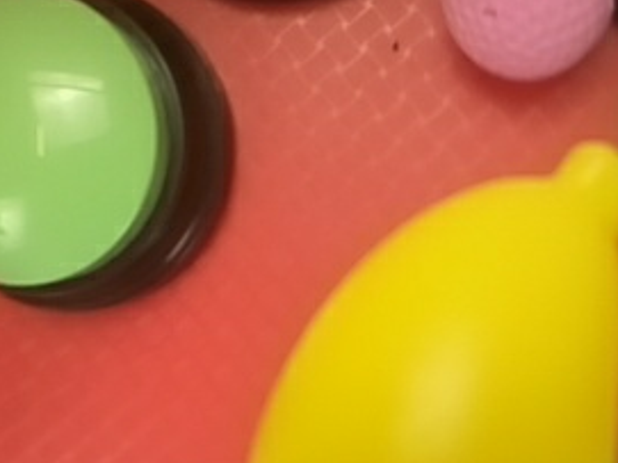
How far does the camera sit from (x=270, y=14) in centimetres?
20.7

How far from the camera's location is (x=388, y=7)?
0.660 feet

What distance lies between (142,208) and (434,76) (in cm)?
8.1

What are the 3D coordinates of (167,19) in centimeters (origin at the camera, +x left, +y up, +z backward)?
(3.6, 5.4, -20.3)

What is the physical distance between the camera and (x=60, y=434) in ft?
0.728

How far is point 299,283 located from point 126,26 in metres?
0.076

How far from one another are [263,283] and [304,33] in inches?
2.65

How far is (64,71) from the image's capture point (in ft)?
0.606

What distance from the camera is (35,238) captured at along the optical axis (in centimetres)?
18.8

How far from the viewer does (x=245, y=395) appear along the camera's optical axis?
21.0cm

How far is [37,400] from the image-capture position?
0.223 m

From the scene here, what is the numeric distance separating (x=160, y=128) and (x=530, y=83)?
9.3 cm

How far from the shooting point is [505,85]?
195 mm

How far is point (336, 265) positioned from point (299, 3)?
0.070m

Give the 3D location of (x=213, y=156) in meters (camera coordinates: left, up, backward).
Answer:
(0.025, 0.019, -0.201)

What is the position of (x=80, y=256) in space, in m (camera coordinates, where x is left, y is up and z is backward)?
(0.054, -0.006, -0.186)

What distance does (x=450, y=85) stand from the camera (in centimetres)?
19.8
